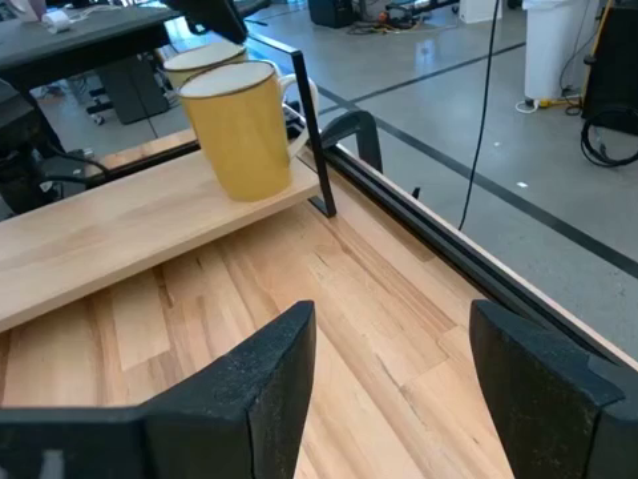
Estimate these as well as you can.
<question>depth from camera for pixel (57,214)
(Unit: centimeters) Roughly is fine. Don't use digits.</question>
<answer>fifty-one centimetres</answer>
<question>Which is the far one, pixel (279,410) or pixel (306,429)?</question>
<answer>pixel (306,429)</answer>
<question>Camera distance of pixel (420,366) in centimeters? Roughly is fine. Don't use digits.</question>
<answer>thirty-two centimetres</answer>
<question>How far away from the viewer does pixel (219,405) sit in centimeters? Roughly is fine. Don't use digits.</question>
<answer>six centimetres</answer>
<question>Could you check which is nearer to the camera, pixel (99,300) or pixel (557,170)?</question>
<answer>pixel (99,300)</answer>
<question>Taking depth into account, what's the distance between pixel (219,405) and pixel (99,300) in centimeters? Roughly is fine. Don't use digits.</question>
<answer>forty-five centimetres</answer>
